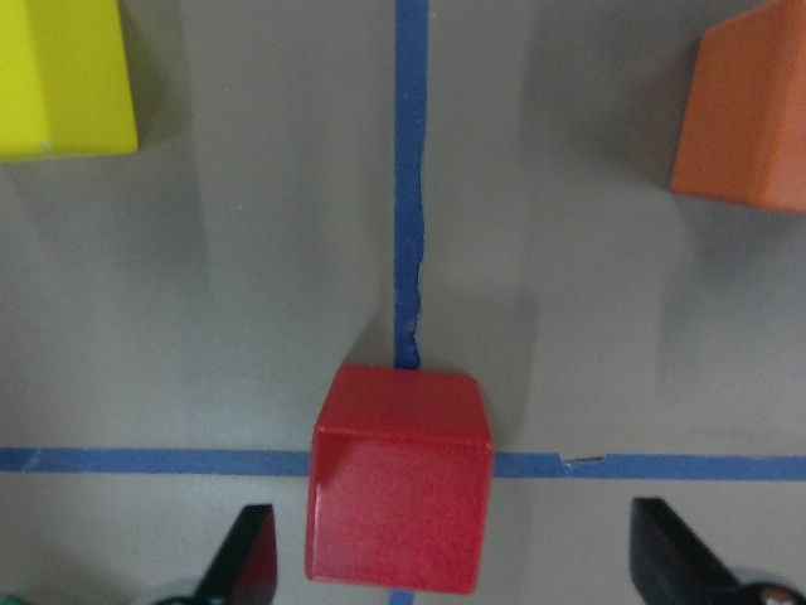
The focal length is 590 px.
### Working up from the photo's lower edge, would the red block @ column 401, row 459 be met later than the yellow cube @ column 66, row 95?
no

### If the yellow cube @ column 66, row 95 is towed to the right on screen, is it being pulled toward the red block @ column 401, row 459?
yes

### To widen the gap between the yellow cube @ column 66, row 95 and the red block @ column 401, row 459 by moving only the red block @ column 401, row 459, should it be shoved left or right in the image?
right

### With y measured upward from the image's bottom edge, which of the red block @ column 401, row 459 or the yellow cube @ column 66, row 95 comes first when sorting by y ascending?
the red block

